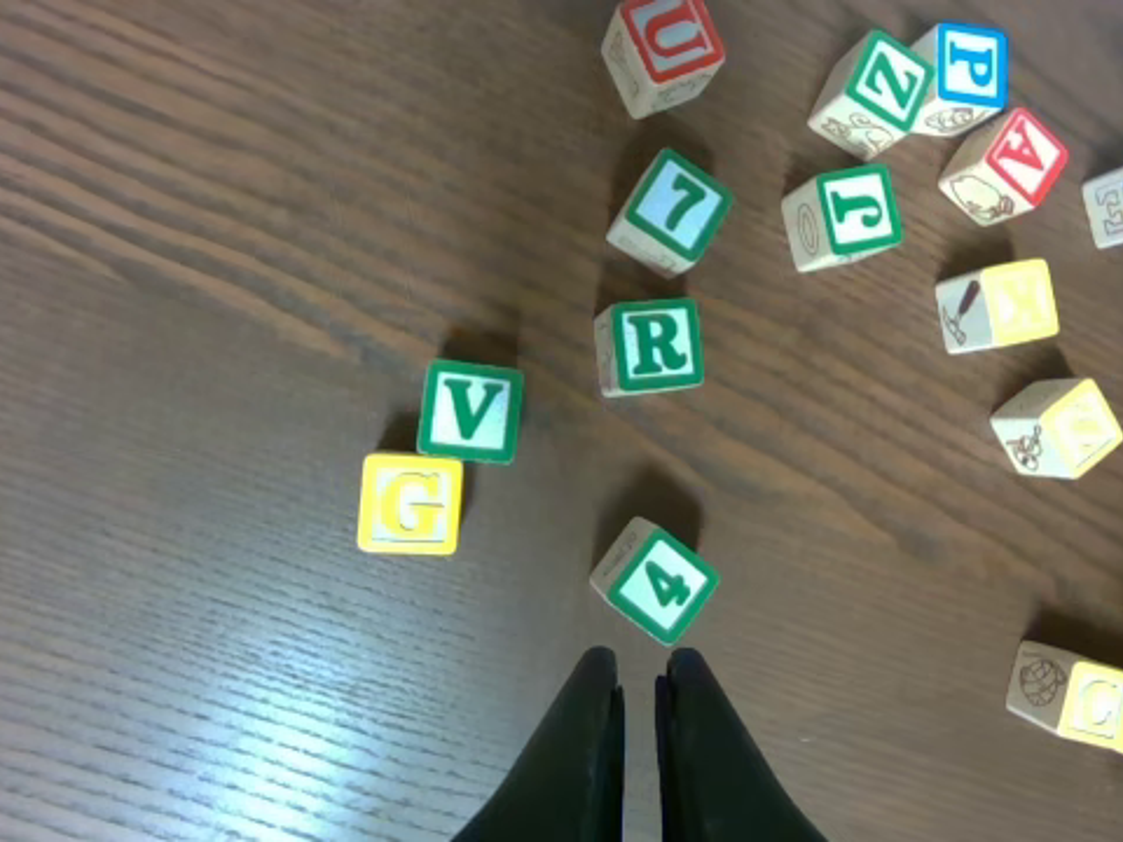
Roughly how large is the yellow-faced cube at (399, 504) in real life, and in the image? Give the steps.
Real size ≈ 3.0 cm
Opposite edges: (361, 504), (459, 504)
Size in pixels = 459 - 361 = 98 px
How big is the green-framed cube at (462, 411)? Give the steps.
Real size ≈ 3.1 cm
Opposite edges: (421, 406), (519, 418)
Size in pixels = √((519 - 421)² + (418 - 406)²) = 99 px
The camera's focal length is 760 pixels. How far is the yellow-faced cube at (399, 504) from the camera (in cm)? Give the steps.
Distance = focal length × real size / size in pixels = 760 × 3.0 / 98 = 23.3 cm
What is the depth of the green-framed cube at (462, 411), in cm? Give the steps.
Distance = focal length × real size / size in pixels = 760 × 3.1 / 99 = 23.8 cm
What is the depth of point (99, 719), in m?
0.244
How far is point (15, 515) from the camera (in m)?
0.239
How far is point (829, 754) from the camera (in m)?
0.303
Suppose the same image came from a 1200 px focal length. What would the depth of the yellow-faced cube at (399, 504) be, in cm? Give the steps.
Distance = focal length × real size / size in pixels = 1200 × 3.0 / 98 = 36.7 cm
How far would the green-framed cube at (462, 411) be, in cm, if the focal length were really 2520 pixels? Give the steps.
Distance = focal length × real size / size in pixels = 2520 × 3.1 / 99 = 78.9 cm
